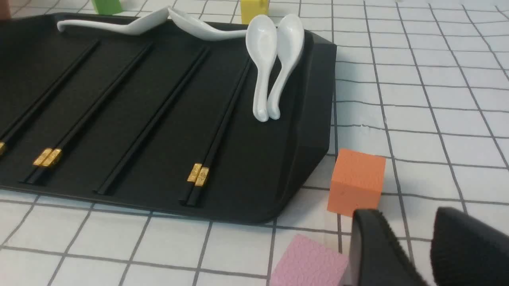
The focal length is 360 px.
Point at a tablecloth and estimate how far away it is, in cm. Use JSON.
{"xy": [437, 99], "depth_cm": 39.2}
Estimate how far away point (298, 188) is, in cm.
28.0
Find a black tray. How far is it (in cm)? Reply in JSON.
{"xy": [314, 119], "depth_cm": 32.8}
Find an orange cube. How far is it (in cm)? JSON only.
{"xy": [356, 180], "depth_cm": 26.2}
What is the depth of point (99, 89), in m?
0.43
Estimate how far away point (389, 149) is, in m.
0.34
